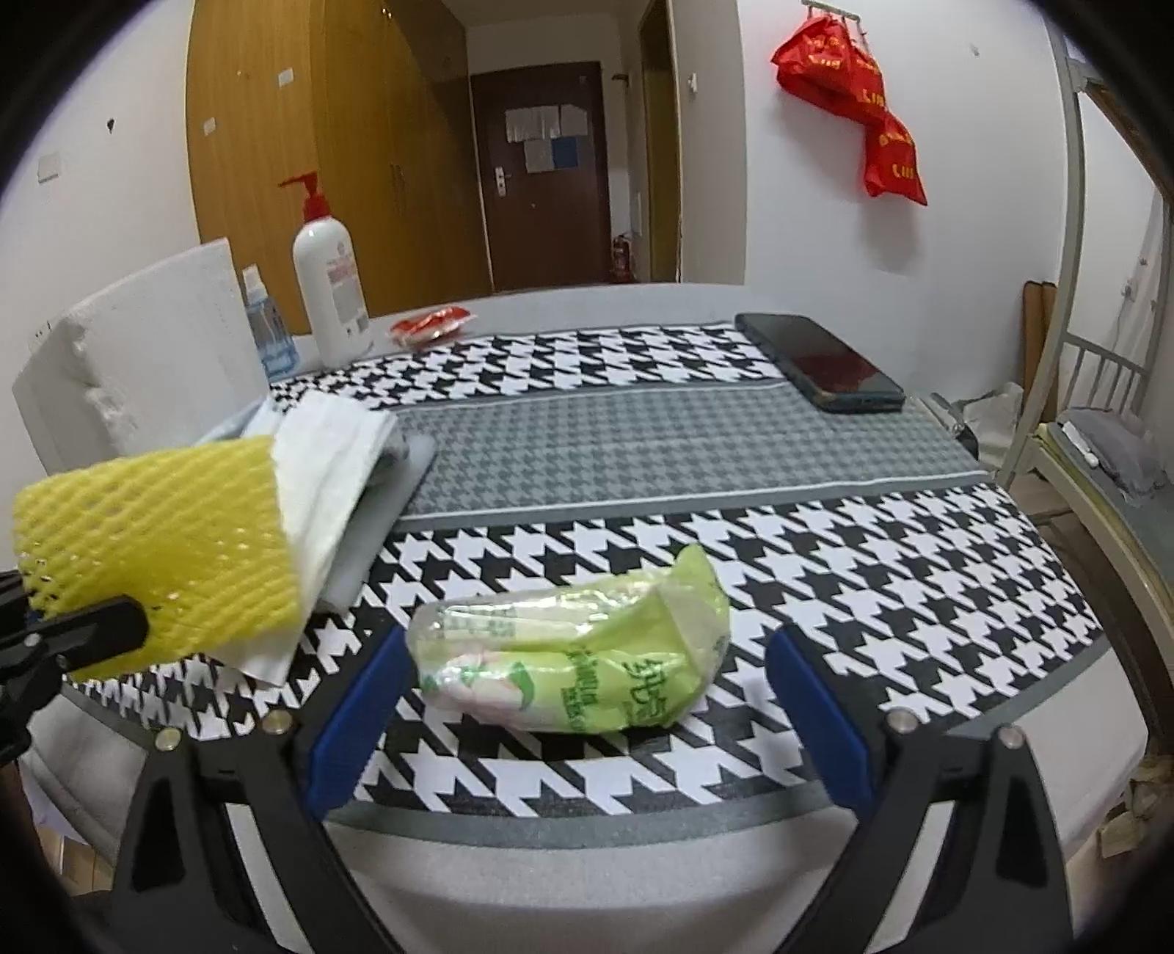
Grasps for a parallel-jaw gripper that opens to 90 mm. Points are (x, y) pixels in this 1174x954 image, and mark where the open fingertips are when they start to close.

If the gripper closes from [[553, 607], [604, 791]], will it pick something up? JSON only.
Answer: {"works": true}

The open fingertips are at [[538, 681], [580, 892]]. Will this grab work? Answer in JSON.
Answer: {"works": false, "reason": "finger_hits_object"}

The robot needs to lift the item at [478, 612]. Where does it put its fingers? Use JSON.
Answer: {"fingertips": [[635, 557], [732, 771]]}

